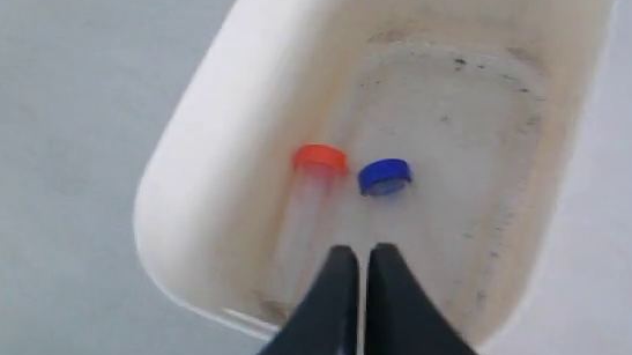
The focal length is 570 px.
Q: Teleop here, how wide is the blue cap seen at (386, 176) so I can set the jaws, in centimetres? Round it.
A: 3 centimetres
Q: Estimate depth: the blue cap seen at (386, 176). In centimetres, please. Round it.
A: 36 centimetres
